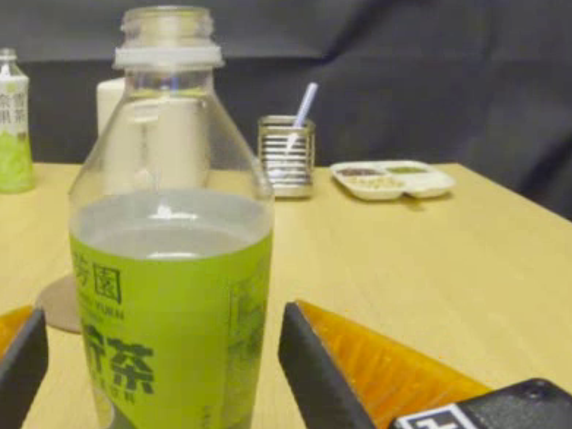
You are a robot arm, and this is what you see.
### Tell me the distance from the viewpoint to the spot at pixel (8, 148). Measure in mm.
around 534 millimeters

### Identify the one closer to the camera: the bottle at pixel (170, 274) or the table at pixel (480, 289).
the bottle

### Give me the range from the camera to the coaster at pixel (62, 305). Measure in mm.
around 318 millimeters

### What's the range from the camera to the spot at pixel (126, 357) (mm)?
around 124 millimeters

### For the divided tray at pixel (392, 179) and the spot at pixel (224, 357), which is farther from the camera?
the divided tray at pixel (392, 179)

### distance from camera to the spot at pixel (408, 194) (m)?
around 0.581 meters

